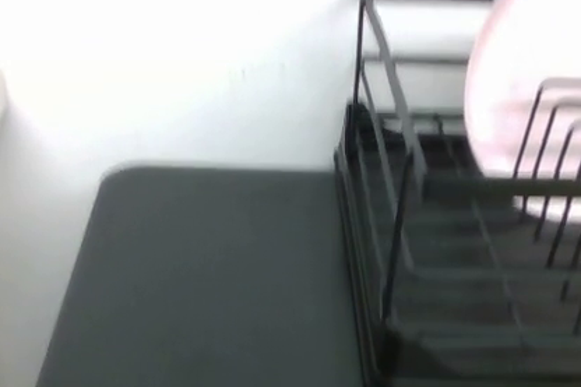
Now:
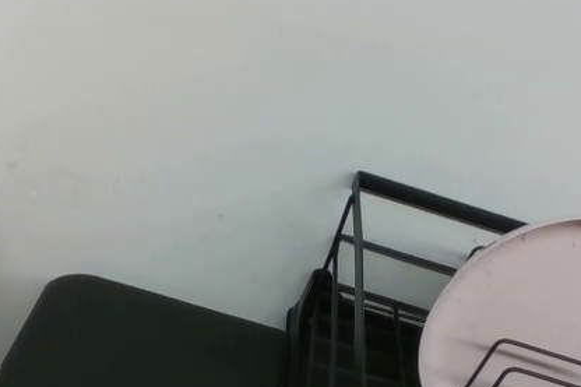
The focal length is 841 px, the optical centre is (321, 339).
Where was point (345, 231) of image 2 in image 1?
[366, 46]
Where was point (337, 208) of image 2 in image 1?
[352, 25]
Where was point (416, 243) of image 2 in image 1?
[440, 43]
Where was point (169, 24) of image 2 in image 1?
out of view
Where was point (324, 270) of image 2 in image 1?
[356, 96]
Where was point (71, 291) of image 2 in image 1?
[121, 175]
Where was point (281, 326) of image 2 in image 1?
[330, 168]
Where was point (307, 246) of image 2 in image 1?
[334, 76]
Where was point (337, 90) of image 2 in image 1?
out of view
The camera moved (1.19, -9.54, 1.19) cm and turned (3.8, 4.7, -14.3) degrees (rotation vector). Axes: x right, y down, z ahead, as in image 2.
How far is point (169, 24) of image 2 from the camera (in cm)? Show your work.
In image 1: out of view, so can't triangulate
Estimated depth ≈ 63.0 cm
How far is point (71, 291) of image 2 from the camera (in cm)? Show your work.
In image 1: (121, 175)
Lens distortion: small
With the camera's turn undone = (121, 175) rotated by (-3.8, -4.7, 14.3) degrees = (91, 176)
Disparity in y = 176 − 291 = -115 px
Pixels from centre = 176 − 339 = -163 px
Depth = (focal length × move down − pixels from centre × move ahead) / disparity = (841 × (-9.54) − (-163) × 1.19) / (-115) = (-8023.14 − (-193.97)) / (-115) = -7829.17 / (-115) = 68.1 cm
